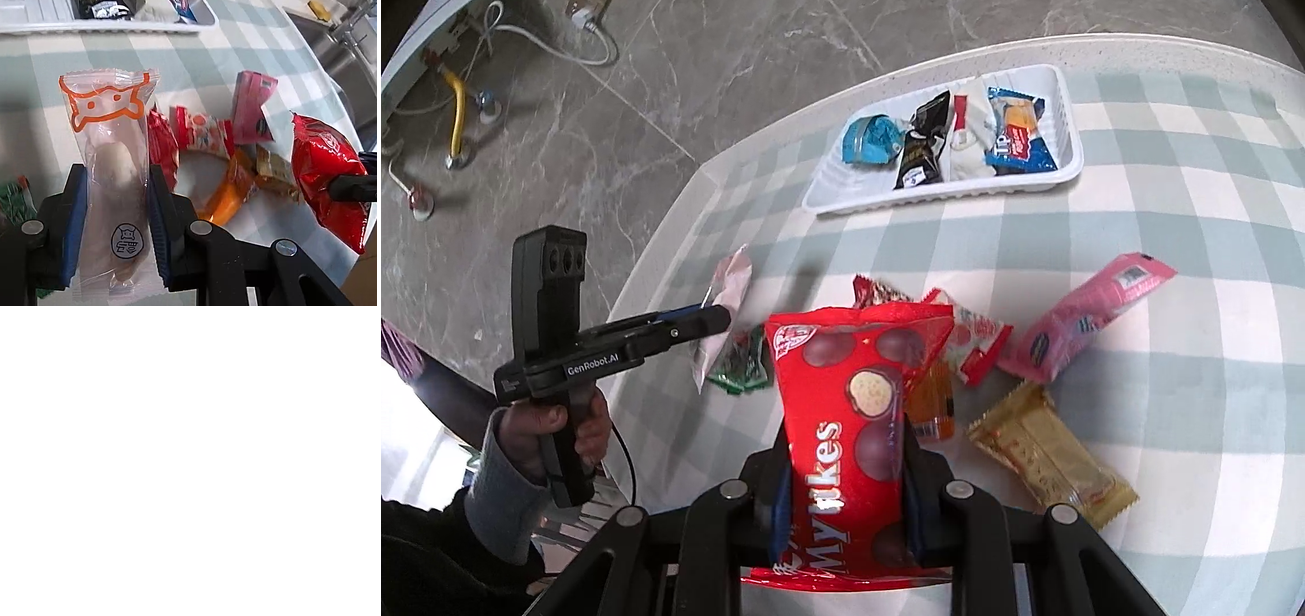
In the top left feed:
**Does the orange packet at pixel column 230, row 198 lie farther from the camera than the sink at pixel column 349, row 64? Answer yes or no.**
No

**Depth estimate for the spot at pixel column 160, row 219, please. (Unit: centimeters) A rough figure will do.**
9 cm

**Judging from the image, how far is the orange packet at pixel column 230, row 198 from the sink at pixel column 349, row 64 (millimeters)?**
1166 mm

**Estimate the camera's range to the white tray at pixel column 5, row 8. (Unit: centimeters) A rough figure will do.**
20 cm

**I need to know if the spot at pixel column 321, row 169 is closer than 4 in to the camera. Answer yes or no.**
No

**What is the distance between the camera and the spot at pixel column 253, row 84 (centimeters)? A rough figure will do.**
33 cm

